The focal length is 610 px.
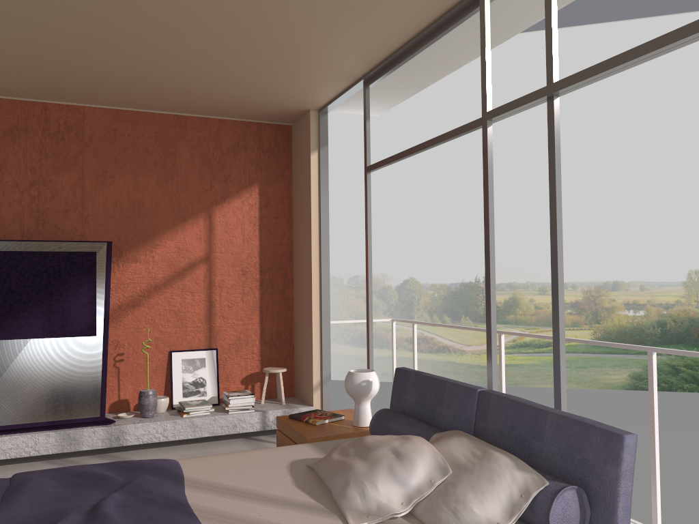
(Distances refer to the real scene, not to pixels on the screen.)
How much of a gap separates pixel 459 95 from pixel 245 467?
2124 cm

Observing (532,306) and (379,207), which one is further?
(379,207)

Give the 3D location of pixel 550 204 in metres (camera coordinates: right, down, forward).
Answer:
(1.00, -0.29, 3.02)

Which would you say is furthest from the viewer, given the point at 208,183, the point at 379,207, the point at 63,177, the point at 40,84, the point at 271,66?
the point at 379,207

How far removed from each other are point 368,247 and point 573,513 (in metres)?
3.16

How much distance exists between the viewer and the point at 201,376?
5926mm

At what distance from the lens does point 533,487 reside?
2.14 m

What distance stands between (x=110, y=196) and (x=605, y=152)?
1909cm

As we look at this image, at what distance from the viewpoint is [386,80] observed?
5094 mm

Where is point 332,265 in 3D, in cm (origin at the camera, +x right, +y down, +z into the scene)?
(-68, 15, 2361)

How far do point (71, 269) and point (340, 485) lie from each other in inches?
145

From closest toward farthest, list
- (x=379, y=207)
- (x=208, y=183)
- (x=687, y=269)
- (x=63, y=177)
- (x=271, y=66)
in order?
(x=271, y=66)
(x=63, y=177)
(x=208, y=183)
(x=687, y=269)
(x=379, y=207)

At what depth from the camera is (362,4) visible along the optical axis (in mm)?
3694

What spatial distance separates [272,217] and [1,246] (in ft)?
8.15

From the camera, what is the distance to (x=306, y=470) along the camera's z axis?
2.89m

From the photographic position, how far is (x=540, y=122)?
21.6m

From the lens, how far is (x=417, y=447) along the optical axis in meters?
2.49

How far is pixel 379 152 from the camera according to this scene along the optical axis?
23205mm

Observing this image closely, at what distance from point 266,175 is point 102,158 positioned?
1.59 metres

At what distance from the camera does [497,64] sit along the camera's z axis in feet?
72.3

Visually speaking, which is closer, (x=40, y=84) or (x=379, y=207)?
(x=40, y=84)

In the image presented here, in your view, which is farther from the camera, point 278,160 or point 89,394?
point 278,160

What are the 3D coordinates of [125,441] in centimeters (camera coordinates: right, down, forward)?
(-190, 153, 515)
